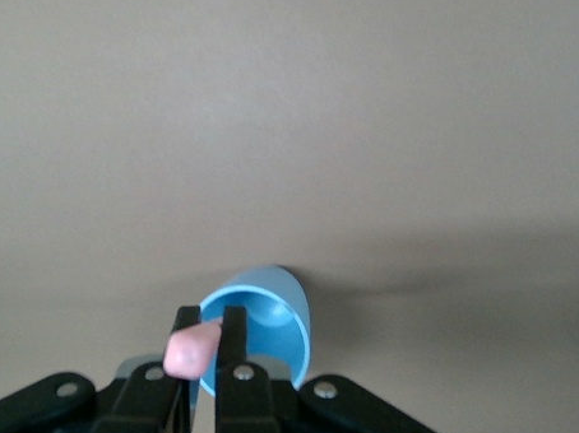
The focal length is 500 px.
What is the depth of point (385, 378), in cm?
39.3
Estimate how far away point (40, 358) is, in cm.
45.3
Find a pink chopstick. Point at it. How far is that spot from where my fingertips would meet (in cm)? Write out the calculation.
Where the fingertips would meet: pixel (214, 338), depth ~ 16.4 cm
Pink chopstick: pixel (191, 350), depth ~ 12.6 cm
Forward = object depth - fingertip depth = 12.6 - 16.4 = -3.8 cm
Right of the fingertips ~ -0.3 cm
Down from the fingertips ~ -1.0 cm
Distance = sqrt(forward**2 + right**2 + down**2) = sqrt((-3.8)**2 + (-0.3)**2 + (-1.0)**2) = 3.9 cm
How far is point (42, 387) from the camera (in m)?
0.11
